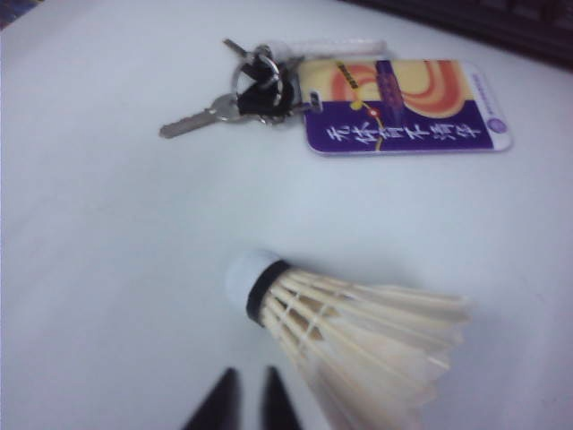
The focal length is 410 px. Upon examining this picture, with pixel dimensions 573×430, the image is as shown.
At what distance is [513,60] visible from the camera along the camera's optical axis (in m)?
0.257

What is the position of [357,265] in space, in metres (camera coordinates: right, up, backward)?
(0.028, -0.022, -0.177)

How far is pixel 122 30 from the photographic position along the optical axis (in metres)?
0.247

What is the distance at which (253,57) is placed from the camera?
0.208m

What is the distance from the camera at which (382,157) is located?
210 mm

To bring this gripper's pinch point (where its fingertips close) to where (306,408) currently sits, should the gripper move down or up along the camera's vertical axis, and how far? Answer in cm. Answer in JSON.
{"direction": "down", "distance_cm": 3.1}

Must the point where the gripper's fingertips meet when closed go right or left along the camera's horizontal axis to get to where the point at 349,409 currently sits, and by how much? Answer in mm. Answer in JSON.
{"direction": "right", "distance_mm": 28}

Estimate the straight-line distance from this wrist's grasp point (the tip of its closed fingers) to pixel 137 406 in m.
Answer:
0.073

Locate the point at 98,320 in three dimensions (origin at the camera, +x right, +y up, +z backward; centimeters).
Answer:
(-7.6, -4.0, -15.8)

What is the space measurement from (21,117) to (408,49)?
22.0cm

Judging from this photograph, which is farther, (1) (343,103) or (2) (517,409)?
(1) (343,103)

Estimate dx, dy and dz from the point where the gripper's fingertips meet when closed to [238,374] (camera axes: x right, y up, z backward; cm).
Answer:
(-1.1, -2.1, -5.6)

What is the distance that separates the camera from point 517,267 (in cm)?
18.2

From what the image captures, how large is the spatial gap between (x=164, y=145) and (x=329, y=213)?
9.0cm

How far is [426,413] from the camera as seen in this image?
14.8 cm

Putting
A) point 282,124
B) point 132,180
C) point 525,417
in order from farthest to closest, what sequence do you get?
point 282,124, point 132,180, point 525,417

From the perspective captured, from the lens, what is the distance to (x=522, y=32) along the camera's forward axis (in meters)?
0.238

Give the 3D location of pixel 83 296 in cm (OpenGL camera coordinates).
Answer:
(-8.4, -3.2, -16.2)

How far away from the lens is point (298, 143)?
21.1cm

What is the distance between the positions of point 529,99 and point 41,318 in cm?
27.1

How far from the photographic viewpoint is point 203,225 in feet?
0.599

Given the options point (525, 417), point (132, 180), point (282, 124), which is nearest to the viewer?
point (525, 417)

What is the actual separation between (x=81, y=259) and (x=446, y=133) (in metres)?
0.185

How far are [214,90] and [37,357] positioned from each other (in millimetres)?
152

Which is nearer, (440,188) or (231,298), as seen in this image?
(231,298)

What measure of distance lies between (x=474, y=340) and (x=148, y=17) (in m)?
0.255

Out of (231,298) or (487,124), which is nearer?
(231,298)
